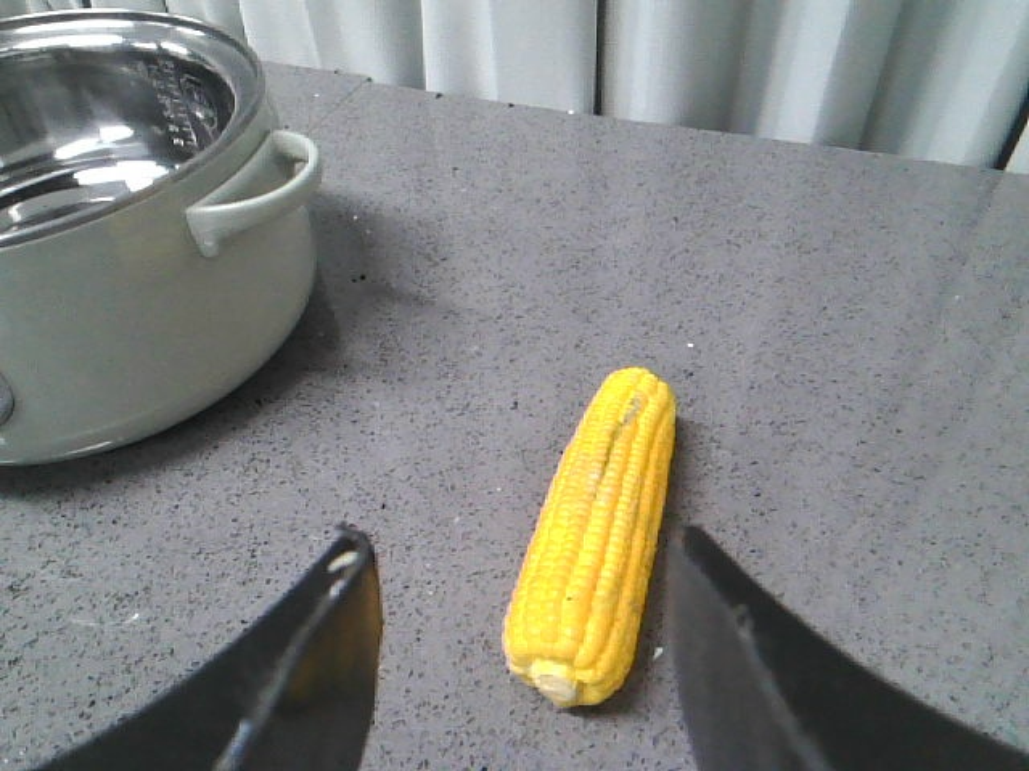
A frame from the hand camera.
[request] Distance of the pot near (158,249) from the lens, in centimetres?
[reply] 32.6 centimetres from the camera.
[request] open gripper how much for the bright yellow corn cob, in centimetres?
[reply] Around 4.7 centimetres across.
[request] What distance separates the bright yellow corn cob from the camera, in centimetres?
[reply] 27.9 centimetres or so.
